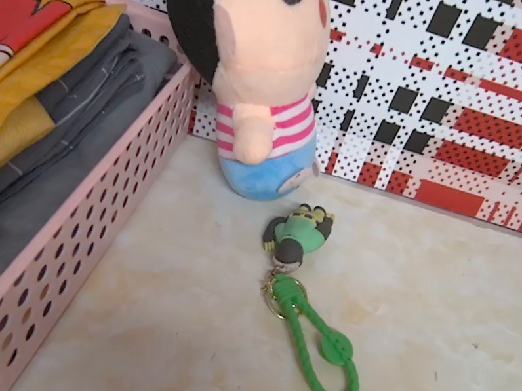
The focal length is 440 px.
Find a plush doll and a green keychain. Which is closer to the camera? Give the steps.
Plush doll: pixel (246, 0), depth ≈ 24.8 cm
Green keychain: pixel (294, 234), depth ≈ 32.3 cm
Depths: 24.8 < 32.3
Answer: plush doll
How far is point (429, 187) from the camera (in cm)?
46.1
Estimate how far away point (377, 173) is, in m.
0.458
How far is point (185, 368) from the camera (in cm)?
26.5
